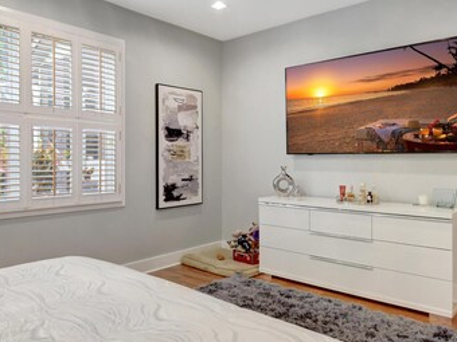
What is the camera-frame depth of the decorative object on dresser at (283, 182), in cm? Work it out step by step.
Edge pixels: (284, 165), (284, 195)
True span parallel to the image plane: about 33.9 cm
Span in the image = 195 - 165 = 30 px
Focal length: about 380 px
Depth = focal length * true span / span in the image = 380 * 33.9 / 30 = 429.4 cm
